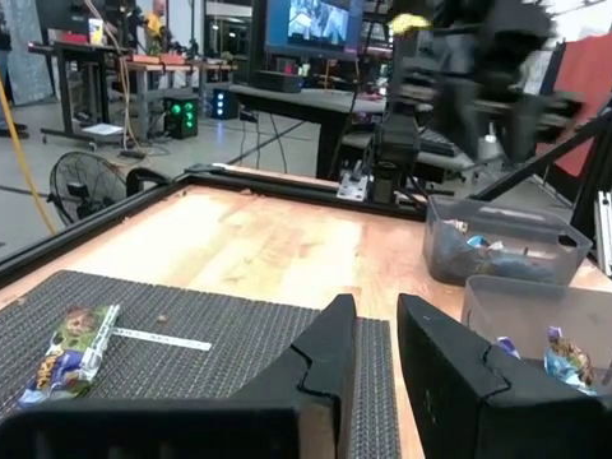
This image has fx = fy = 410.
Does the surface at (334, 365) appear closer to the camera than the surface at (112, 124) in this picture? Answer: Yes.
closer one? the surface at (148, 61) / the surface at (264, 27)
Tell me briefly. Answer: Pretty sure it's the surface at (264, 27).
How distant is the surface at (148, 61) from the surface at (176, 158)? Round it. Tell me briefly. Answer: Straight line: 0.8 m.
